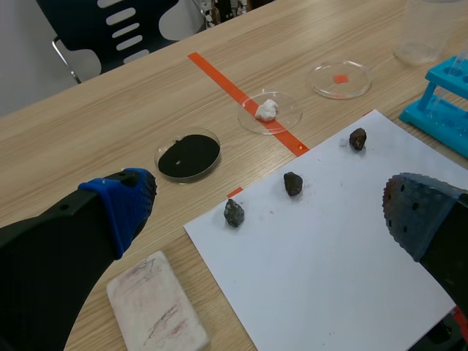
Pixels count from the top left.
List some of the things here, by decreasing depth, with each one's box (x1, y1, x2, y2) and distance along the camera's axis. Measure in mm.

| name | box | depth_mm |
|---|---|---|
| black chair | [37, 0, 178, 83] | 919 |
| petri dish | [309, 61, 371, 99] | 446 |
| petri dish | [238, 89, 303, 135] | 414 |
| clear plastic cup | [395, 0, 468, 64] | 406 |
| white chunk | [255, 99, 279, 121] | 403 |
| petri dish | [154, 127, 221, 184] | 383 |
| black powder | [158, 135, 220, 178] | 382 |
| orange tape strip | [188, 53, 309, 156] | 379 |
| dark rock | [350, 128, 366, 151] | 347 |
| blue test tube rack | [399, 57, 468, 157] | 346 |
| dark rock | [284, 172, 303, 197] | 319 |
| dark rock | [224, 199, 244, 227] | 303 |
| white paper sheet | [185, 111, 468, 351] | 280 |

